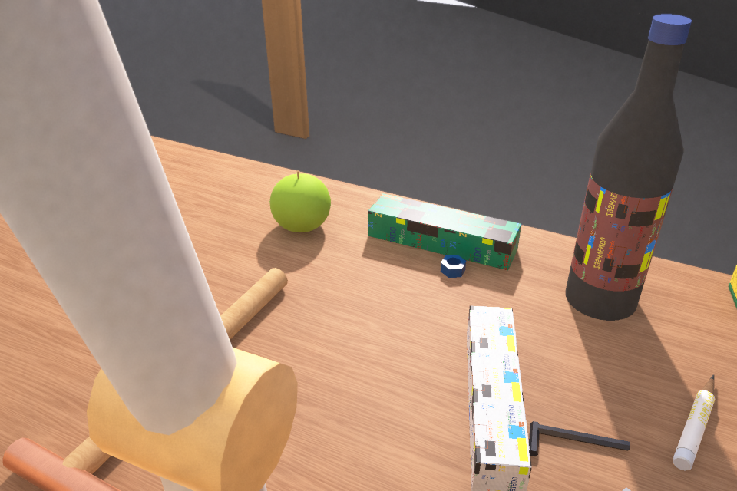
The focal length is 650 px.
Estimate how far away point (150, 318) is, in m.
0.259
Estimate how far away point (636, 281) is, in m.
0.654
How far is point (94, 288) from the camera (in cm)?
24.0
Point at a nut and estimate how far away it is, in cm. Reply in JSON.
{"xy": [453, 266], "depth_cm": 73.8}
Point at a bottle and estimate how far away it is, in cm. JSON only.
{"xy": [630, 184], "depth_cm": 59.0}
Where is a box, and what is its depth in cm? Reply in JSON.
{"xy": [496, 403], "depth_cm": 53.9}
